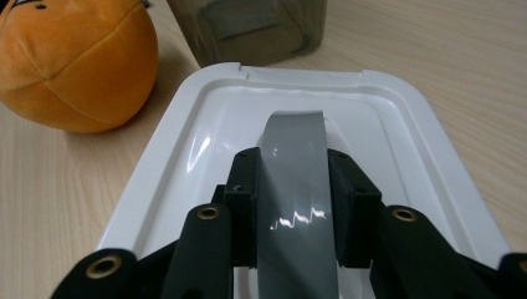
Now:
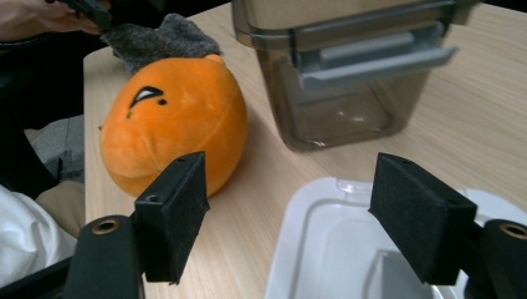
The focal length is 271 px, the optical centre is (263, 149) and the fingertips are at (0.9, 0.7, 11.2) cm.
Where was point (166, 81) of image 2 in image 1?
out of view
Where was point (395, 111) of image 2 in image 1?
[311, 31]
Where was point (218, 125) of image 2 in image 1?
[111, 34]
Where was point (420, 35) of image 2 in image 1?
out of view
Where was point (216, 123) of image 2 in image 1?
[109, 33]
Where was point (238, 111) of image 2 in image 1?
[138, 27]
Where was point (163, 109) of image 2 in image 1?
[41, 12]
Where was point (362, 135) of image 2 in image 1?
[279, 57]
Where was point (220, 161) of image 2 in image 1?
[120, 72]
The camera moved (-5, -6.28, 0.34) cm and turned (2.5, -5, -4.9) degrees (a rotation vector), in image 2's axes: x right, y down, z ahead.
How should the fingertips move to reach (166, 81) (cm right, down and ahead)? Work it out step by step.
Match in image 1: out of view, so can't triangulate
Depth ≈ 20.0 cm
Right of the camera = (x - centre x) × depth / focal length = (166 - 263) × 20.0 / 271 = -7.2 cm
Down from the camera = (y - centre y) × depth / focal length = (81 - 149) × 20.0 / 271 = -5.0 cm
Offset = (right, down, depth) - fingertips = (-7.2, -5.0, 20.0) - (0.9, 0.7, 11.2) = (-8.1, -5.7, 8.8) cm
Between the fingers? no
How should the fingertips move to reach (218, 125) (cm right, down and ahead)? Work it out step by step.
Match in image 1: (111, 34)
Lens distortion: small
Without the rotation = (111, 34) rotated by (-2.5, 5, 4.9) degrees = (152, 41)
Parallax in y = 41 - 125 = -84 px
Pixels from centre = 41 - 149 = -108 px
Depth = (focal length × move down - pixels from centre × move ahead) / parallax = (271 × (-6.28) - (-108) × 0.34) / (-84) = (-1701.88 - (-36.72)) / (-84) = -1665.16 / (-84) = 19.8 cm
Right of the camera = (x - centre x) × depth / focal length = (218 - 263) × 19.8 / 271 = -3.3 cm
Down from the camera = (y - centre y) × depth / focal length = (125 - 149) × 19.8 / 271 = -1.8 cm
Offset = (right, down, depth) - fingertips = (-3.3, -1.8, 19.8) - (0.9, 0.7, 11.2) = (-4.2, -2.5, 8.6) cm
Between the fingers? no
